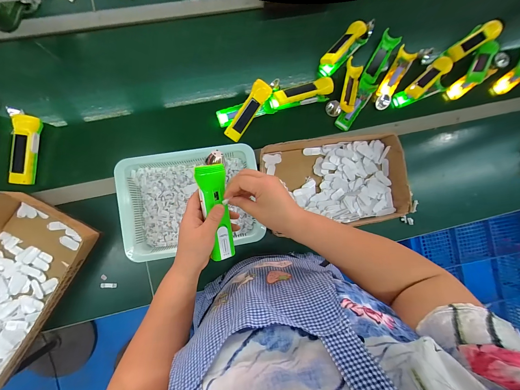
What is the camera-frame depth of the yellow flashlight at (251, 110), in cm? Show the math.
Edges: (266, 83), (229, 138)
Physical size parallel to the image plane ≈ 17.7 cm
Apparent size = √((266 - 229)² + (138 - 83)²) = 66 px
Focal length ≈ 230 px
Distance from the camera = focal length · physical size / apparent size = 230 · 17.7 / 66 = 61.7 cm
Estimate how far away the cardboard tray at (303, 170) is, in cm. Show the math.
Edges: (259, 169), (406, 165)
Physical size parallel to the image plane ≈ 39.0 cm
Apparent size = √((406 - 259)² + (169 - 165)²) = 147 px
Distance from the camera = focal length · physical size / apparent size = 230 · 39.0 / 147 = 61.0 cm
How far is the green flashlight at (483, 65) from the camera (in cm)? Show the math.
Edges: (493, 40), (472, 82)
Physical size parallel to the image plane ≈ 15.0 cm
Apparent size = √((493 - 472)² + (82 - 40)²) = 47 px
Distance from the camera = focal length · physical size / apparent size = 230 · 15.0 / 47 = 73.4 cm
